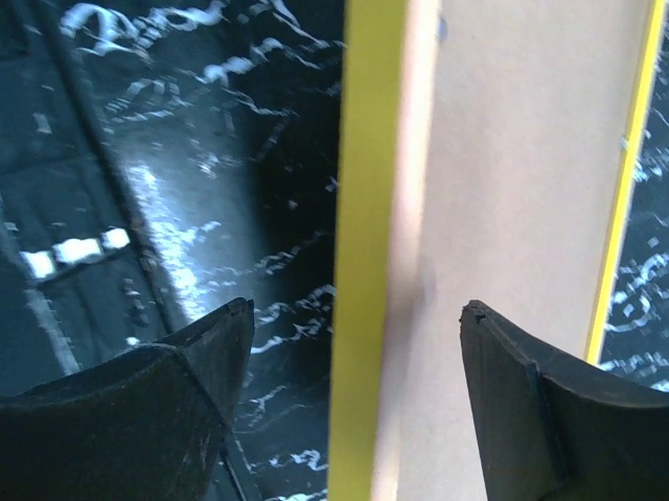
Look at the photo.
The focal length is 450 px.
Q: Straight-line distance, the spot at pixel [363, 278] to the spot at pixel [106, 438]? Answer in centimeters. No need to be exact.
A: It comes to 8 cm.
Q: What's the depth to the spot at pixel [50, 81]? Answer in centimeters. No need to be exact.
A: 29 cm from the camera.
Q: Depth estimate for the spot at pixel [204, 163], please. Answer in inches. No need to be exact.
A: Around 12 in.
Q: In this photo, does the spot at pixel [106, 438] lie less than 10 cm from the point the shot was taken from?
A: Yes
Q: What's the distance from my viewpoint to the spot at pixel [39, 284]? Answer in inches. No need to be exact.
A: That's 12 in.
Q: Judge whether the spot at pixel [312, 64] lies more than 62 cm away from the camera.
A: No
